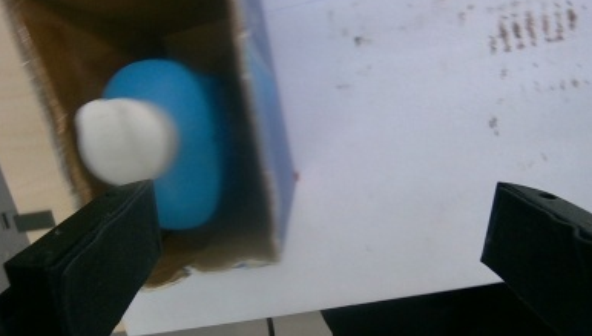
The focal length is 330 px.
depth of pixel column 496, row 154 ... 313 mm
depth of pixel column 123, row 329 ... 368 mm
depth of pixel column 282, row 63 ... 299 mm
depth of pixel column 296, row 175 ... 320 mm
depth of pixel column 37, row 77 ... 145 mm
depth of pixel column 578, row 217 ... 71 mm
